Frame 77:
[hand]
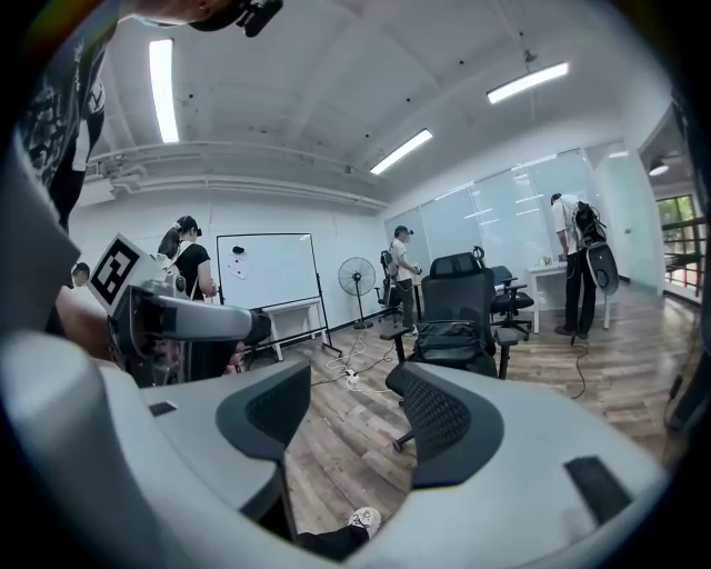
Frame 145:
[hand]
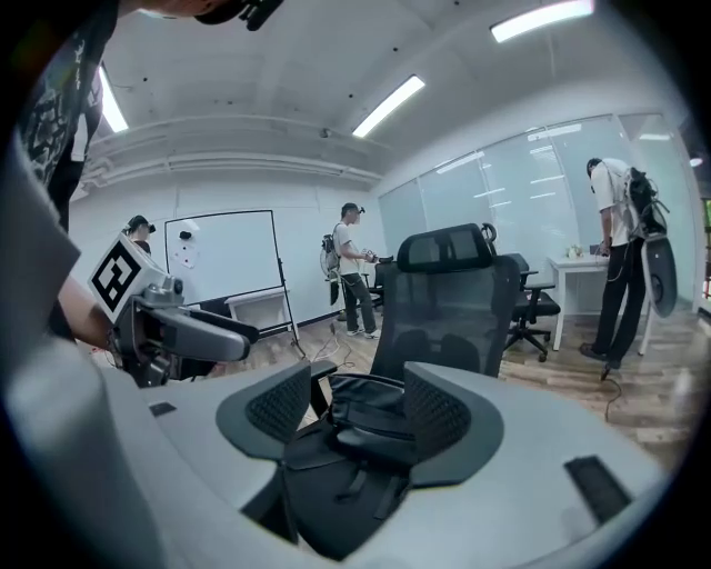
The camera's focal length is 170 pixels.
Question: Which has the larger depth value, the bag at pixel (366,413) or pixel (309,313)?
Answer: Pixel (309,313) is more distant.

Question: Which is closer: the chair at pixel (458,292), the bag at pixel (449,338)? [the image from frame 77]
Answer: Pretty sure it's the bag.

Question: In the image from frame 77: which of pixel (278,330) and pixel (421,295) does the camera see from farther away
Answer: The more distant is pixel (421,295).

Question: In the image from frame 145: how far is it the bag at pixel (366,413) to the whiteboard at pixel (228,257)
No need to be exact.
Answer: Roughly 1.9 m.

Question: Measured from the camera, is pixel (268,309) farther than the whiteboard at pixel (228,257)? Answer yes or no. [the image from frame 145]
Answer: yes

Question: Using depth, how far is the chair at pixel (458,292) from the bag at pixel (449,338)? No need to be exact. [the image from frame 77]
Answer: It's about 0.4 m.

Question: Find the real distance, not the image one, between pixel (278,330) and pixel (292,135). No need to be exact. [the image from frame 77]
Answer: Approximately 3.6 m.

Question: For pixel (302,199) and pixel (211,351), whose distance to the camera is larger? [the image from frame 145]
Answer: Probably pixel (302,199).

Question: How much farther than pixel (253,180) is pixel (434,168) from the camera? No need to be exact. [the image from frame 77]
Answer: By about 0.7 m.

